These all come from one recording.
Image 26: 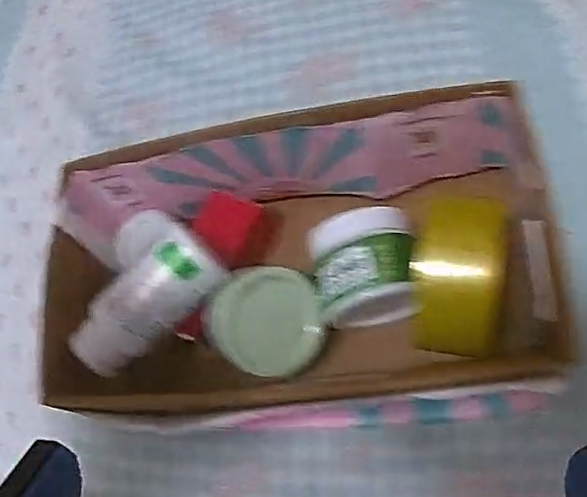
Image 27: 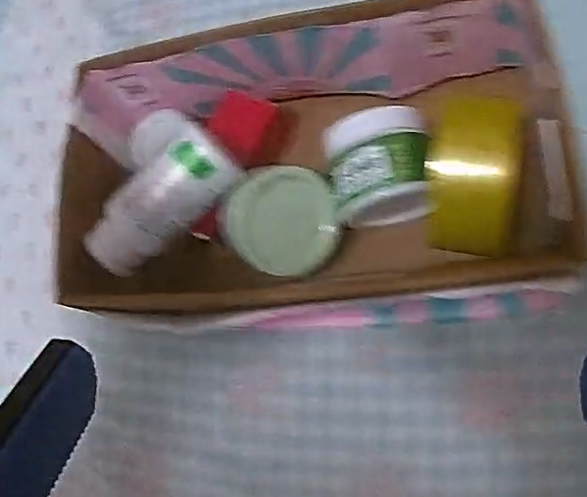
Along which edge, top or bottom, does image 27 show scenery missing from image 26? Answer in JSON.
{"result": "bottom"}
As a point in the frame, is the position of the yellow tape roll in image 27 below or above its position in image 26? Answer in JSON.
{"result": "above"}
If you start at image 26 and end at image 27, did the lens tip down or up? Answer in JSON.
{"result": "down"}
